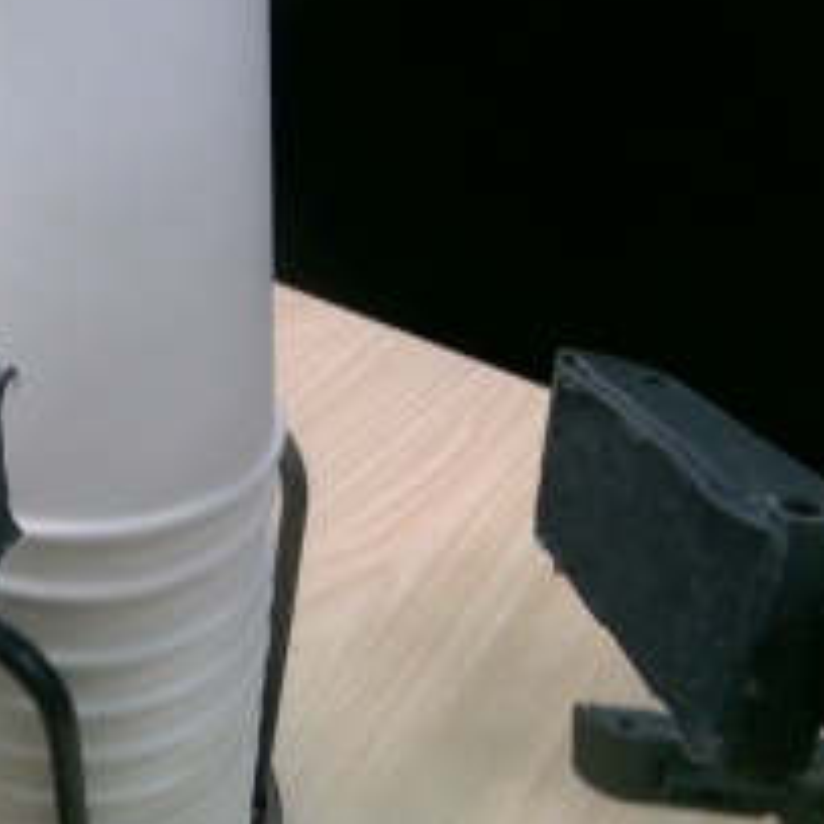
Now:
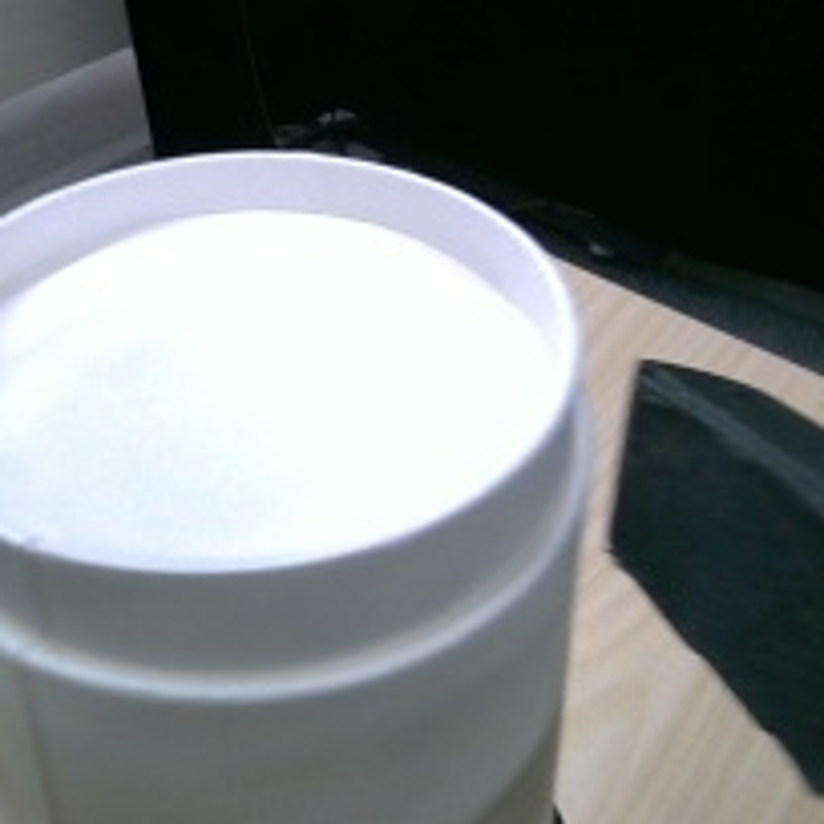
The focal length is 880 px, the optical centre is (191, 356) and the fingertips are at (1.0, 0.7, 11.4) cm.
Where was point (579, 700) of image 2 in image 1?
[340, 578]
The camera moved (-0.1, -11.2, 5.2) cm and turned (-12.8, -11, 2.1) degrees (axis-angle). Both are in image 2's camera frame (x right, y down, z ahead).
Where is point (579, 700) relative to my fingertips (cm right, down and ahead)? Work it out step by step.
Same point in image 1: (340, 578)
Lens distortion: small
With the camera's turn undone = (340, 578) rotated by (12.8, 11, -2.1) degrees = (520, 374)
Disparity in y = 374 - 700 = -326 px
Pixels from centre = 374 - 356 = 18 px
Depth = (focal length * move down - pixels from centre * move ahead) / disparity = (880 * (-11.2) - 18 * 5.2) / (-326) = (-9856 - 93.6) / (-326) = -9949.6 / (-326) = 30.5 cm
Right of the camera: about 13.6 cm
Down from the camera: about 12.1 cm
From the fingertips = (right, down, depth) - fingertips = (13.6, 12.1, 30.5) - (1.0, 0.7, 11.4) = (12.6, 11.4, 19.1) cm
Between the fingers? no
